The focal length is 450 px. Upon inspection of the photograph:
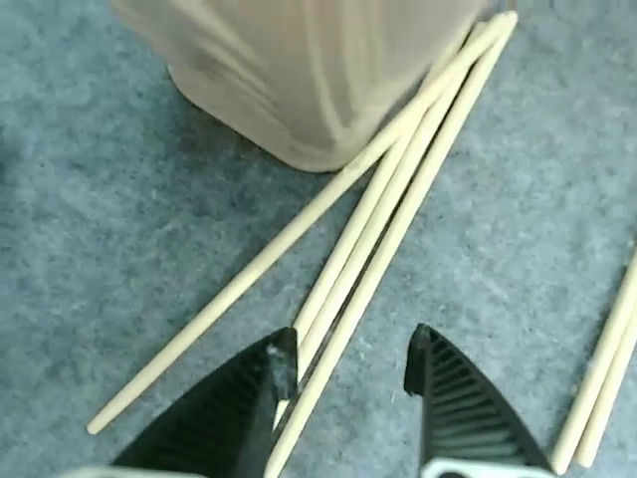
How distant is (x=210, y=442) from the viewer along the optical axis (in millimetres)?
83

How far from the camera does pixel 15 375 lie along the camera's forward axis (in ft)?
0.599

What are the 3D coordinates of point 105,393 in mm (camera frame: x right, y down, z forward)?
(-91, 63, 184)

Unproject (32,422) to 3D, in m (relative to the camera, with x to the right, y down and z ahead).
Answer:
(-0.123, 0.077, 0.187)

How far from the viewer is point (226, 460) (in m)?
0.080

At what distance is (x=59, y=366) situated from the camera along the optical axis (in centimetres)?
18.2

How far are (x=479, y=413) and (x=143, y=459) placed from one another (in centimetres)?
6.3

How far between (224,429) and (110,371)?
11.9 cm

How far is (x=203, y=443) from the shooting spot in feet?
0.271

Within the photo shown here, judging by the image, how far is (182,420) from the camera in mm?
87

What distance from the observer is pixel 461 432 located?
0.273 feet

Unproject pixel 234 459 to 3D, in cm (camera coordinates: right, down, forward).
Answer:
(-1.7, 3.9, 8.0)

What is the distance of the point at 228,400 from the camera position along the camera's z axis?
0.093 metres

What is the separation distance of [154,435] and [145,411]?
0.114 m

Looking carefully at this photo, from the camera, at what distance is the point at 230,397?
0.094m
